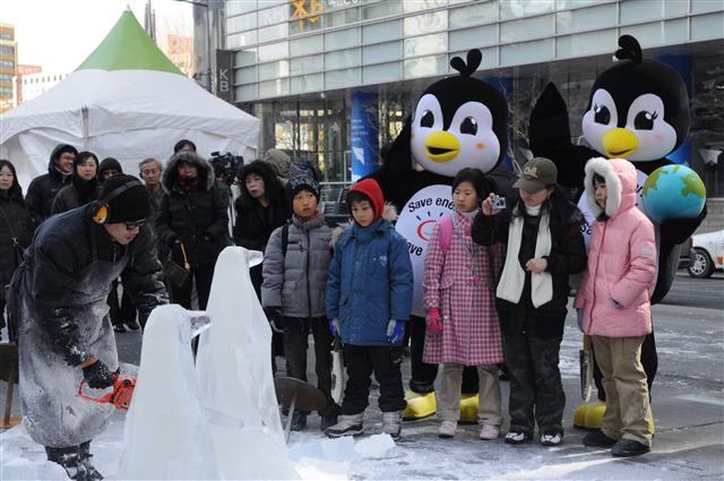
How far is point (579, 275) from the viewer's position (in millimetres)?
5688

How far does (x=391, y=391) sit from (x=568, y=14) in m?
22.9

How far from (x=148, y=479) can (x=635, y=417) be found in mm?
3255

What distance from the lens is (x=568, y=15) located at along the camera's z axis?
87.5ft

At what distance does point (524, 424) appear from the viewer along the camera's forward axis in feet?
18.5

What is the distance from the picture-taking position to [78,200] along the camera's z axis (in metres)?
7.86

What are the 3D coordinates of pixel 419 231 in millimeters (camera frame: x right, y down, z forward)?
(387, -61, 6344)

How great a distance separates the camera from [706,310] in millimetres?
12062

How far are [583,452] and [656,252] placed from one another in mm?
1291

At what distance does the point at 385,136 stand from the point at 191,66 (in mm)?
29677

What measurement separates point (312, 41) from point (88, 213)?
32786mm

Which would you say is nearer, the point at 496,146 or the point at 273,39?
the point at 496,146

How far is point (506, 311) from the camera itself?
567 cm

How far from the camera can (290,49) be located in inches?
1464

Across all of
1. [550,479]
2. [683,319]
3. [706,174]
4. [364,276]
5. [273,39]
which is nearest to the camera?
[550,479]

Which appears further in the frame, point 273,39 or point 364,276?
point 273,39

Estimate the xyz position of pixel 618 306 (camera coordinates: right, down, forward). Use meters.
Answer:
(1.46, 0.37, 5.34)

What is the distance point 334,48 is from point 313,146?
17.0ft

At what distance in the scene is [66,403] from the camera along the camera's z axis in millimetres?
4434

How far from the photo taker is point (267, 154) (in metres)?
7.92

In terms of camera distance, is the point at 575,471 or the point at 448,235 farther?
the point at 448,235

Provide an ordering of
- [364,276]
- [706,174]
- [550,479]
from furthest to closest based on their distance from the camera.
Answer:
[706,174] → [364,276] → [550,479]

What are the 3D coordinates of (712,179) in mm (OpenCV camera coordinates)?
(9125, -1592, 24422)
